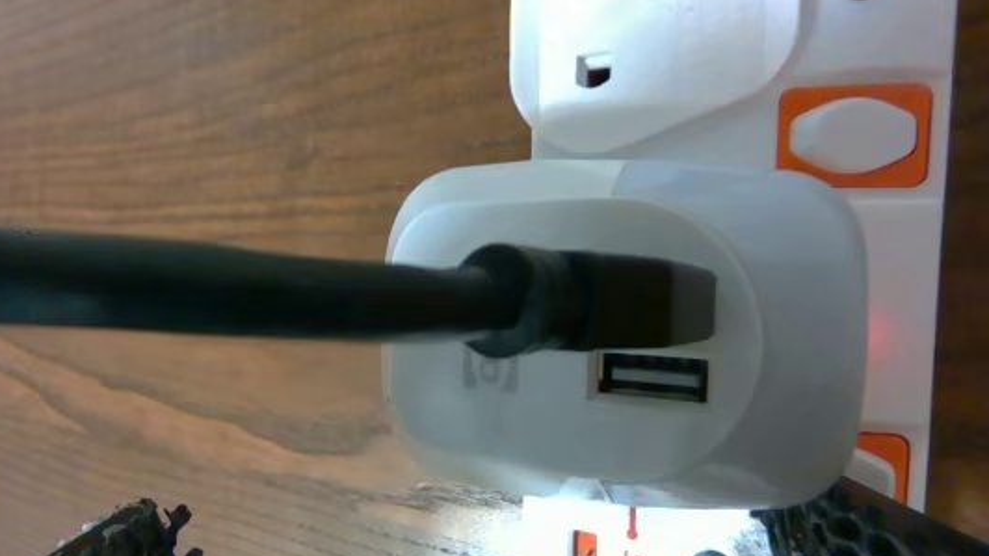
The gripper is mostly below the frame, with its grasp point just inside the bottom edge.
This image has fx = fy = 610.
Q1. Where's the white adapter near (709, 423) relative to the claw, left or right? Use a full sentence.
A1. Horizontally, the white adapter near (709, 423) is offset from the gripper to the right.

